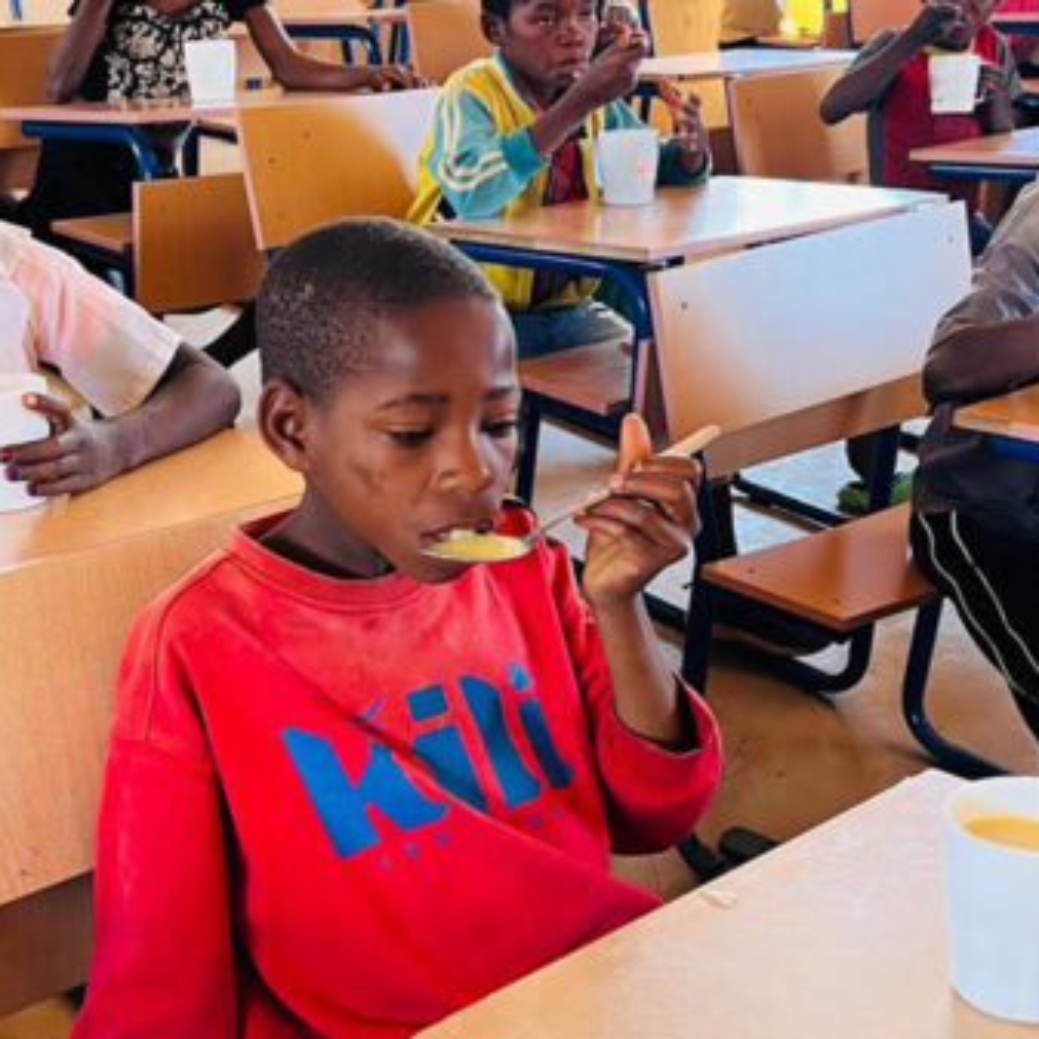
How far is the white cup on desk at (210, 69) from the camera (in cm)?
393.6
